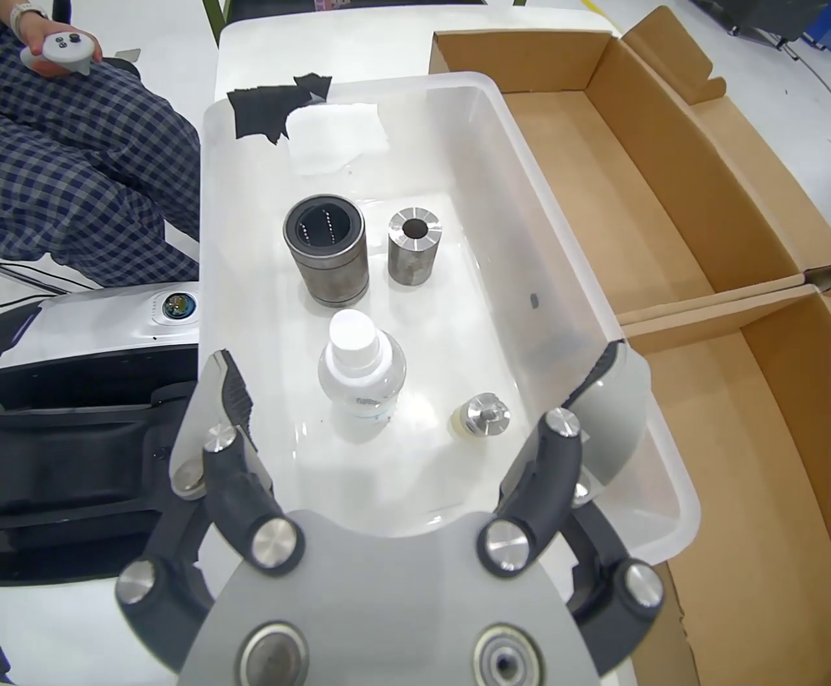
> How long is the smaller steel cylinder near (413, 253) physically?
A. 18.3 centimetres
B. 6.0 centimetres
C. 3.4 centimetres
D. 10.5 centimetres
B
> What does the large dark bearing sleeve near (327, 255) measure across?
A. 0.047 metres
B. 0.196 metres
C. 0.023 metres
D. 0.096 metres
A
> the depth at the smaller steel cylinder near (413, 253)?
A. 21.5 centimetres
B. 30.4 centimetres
A
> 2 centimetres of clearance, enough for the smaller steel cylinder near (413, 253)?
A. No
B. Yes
A
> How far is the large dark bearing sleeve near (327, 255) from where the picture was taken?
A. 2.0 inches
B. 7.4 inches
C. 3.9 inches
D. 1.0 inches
B
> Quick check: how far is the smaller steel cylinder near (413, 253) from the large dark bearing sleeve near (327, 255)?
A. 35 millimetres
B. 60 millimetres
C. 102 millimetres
B
